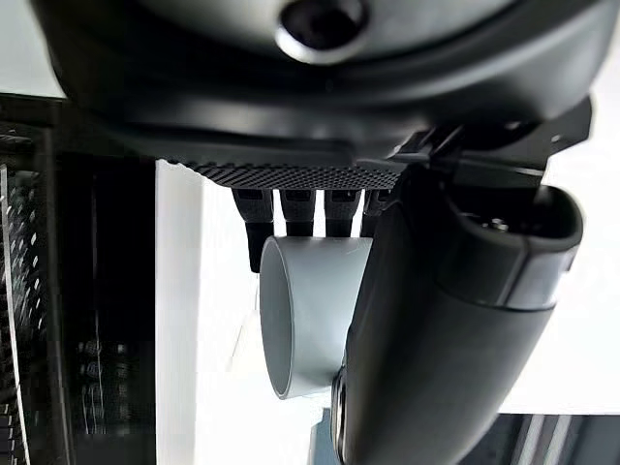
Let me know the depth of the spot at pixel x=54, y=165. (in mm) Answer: 313 millimeters
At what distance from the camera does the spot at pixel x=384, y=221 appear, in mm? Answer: 68 millimeters
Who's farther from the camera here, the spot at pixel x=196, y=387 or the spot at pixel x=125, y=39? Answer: the spot at pixel x=196, y=387
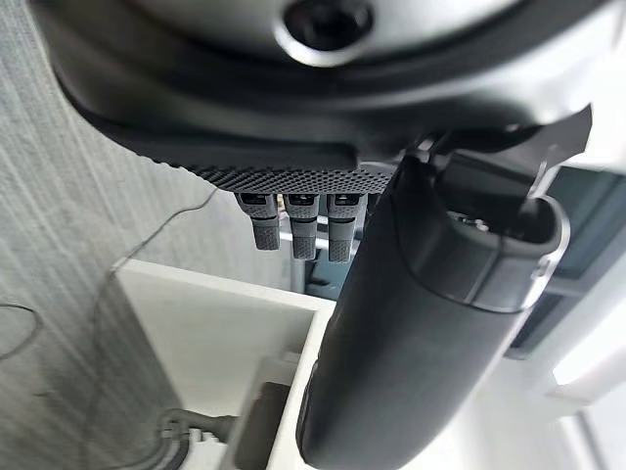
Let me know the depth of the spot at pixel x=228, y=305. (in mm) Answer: 963 millimeters
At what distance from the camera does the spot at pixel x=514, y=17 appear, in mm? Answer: 45 millimeters
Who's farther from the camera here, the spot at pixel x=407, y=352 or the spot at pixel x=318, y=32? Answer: the spot at pixel x=407, y=352
